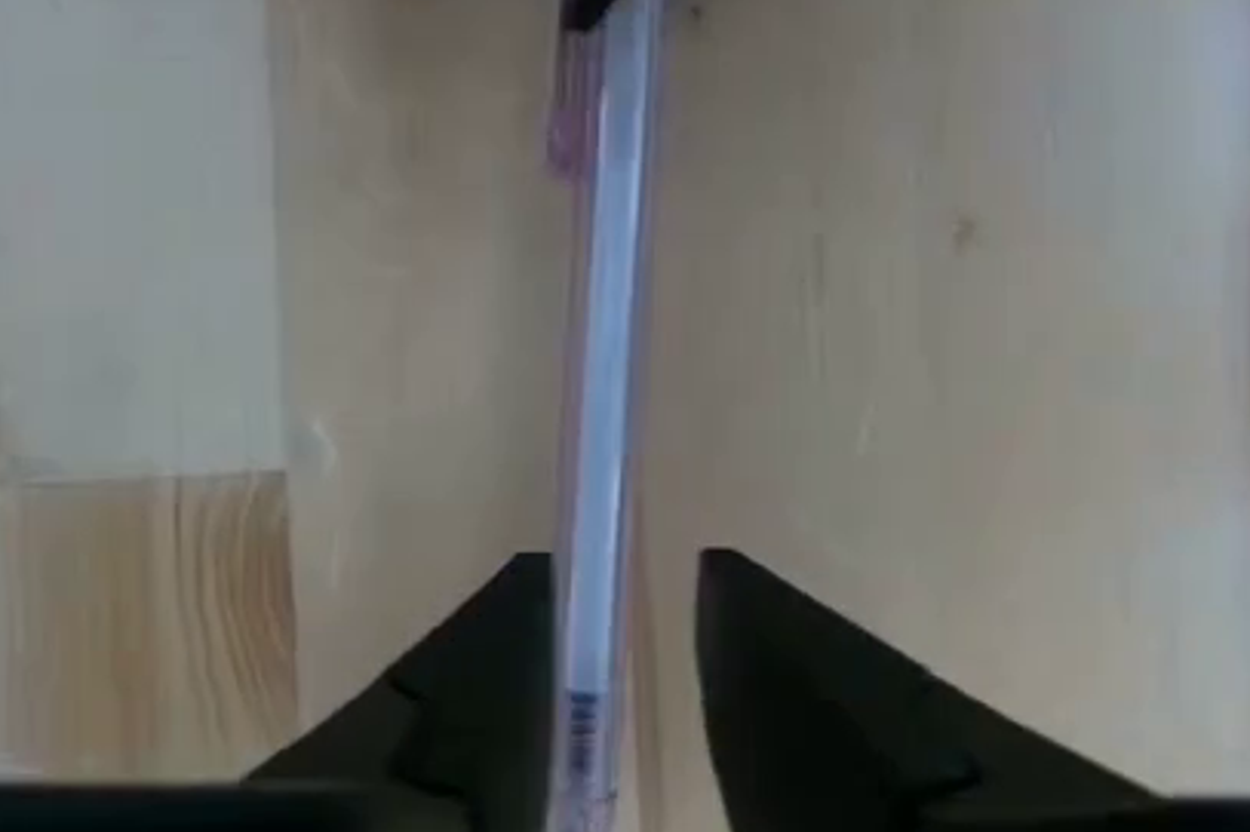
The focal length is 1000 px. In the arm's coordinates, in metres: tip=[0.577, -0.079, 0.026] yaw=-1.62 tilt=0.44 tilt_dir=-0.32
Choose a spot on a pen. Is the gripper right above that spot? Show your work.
Pen: pixel (597, 388)
Going straight down, the gripper lands at: (617, 594)
Gap right in the picture ≈ -0.002 m
Gap up in the picture ≈ 0.025 m
Picture right, in the arm's axes = (cos(yaw), sin(yaw)) = (cos(-1.62), sin(-1.62)) = (-0.049, -0.999)
Picture up, in the arm's axes = (-sin(yaw), cos(yaw)) = (0.999, -0.049)
Move = gap right × picture right + gap up × picture up = -0.002 × (-0.049, -0.999) + 0.025 × (0.999, -0.049) = (0.025, 0.001) m
Target = tip + move = (0.577, -0.079) + (0.025, 0.001) = (0.602, -0.078) m
Distance to move = √(0.025² + 0.001²) = 0.025 m
Lined up (within 0.02 m)? 0.025 ≥ 0.02, so no
